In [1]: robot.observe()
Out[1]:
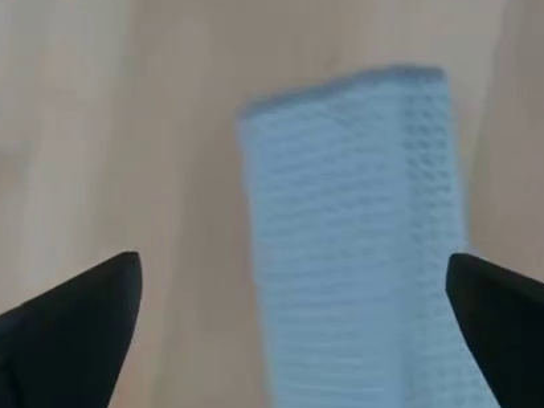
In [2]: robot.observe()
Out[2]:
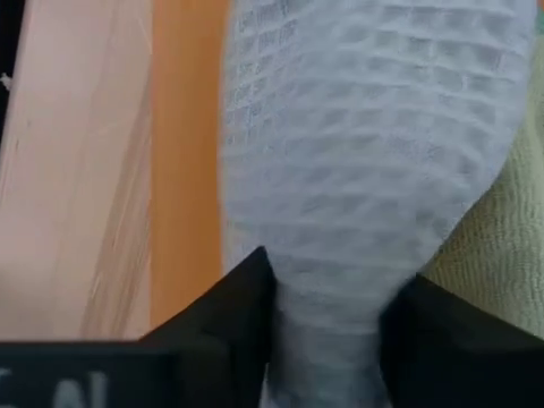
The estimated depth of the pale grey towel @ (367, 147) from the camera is 7.5 cm.
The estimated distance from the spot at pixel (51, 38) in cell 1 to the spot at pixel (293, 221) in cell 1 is 17.3 cm.
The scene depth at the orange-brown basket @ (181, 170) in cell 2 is 17.1 cm.
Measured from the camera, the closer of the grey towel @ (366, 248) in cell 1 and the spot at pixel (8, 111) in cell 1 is the grey towel @ (366, 248) in cell 1.
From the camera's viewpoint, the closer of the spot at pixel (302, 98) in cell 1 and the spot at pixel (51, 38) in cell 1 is the spot at pixel (302, 98) in cell 1.
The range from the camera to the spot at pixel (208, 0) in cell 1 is 22.6 cm.
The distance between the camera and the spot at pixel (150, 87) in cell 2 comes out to 17.0 cm.
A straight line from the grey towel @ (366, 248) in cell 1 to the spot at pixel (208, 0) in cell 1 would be 15.1 cm long.
